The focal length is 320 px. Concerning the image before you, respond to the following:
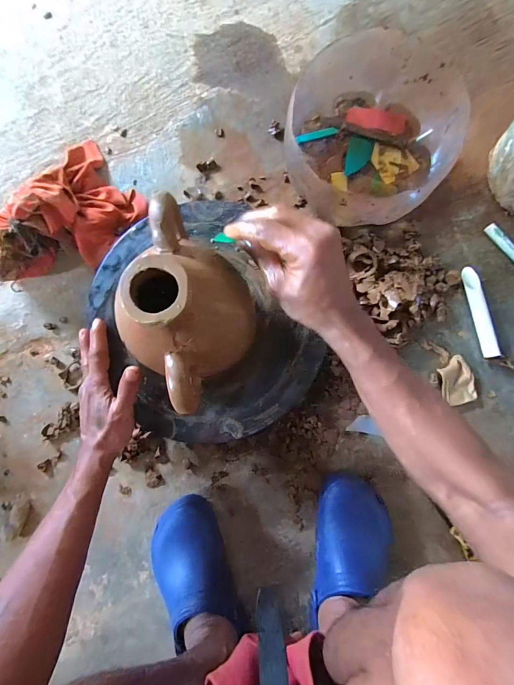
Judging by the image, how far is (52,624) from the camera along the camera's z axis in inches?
12.07

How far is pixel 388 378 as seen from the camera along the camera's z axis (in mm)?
303

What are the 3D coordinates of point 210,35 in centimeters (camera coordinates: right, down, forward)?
(-8.3, -55.3, 57.8)

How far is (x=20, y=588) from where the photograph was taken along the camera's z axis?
30.2 cm

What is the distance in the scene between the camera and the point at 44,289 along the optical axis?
1.801 ft

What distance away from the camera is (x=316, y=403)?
1.710ft

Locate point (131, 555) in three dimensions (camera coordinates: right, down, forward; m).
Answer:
(-0.202, 0.343, 0.515)

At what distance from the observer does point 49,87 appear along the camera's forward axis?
57.5cm

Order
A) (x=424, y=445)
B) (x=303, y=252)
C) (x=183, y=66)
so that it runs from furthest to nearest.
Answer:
(x=183, y=66) → (x=424, y=445) → (x=303, y=252)

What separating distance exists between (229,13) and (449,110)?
0.430 meters

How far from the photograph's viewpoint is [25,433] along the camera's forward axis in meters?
0.540

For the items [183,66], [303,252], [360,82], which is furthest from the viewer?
[183,66]

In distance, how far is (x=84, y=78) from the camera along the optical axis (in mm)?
577

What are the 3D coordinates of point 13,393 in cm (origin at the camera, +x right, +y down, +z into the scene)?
(-41.8, 8.8, 55.0)

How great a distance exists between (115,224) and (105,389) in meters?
0.284

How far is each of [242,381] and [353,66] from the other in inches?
20.01

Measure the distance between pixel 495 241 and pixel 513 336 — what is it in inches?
6.20

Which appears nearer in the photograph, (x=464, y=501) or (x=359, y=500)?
(x=464, y=501)

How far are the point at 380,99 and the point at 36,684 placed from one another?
0.848m

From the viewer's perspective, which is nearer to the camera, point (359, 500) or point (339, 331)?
point (339, 331)

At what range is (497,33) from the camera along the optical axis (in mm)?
558

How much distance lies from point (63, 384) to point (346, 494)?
488mm
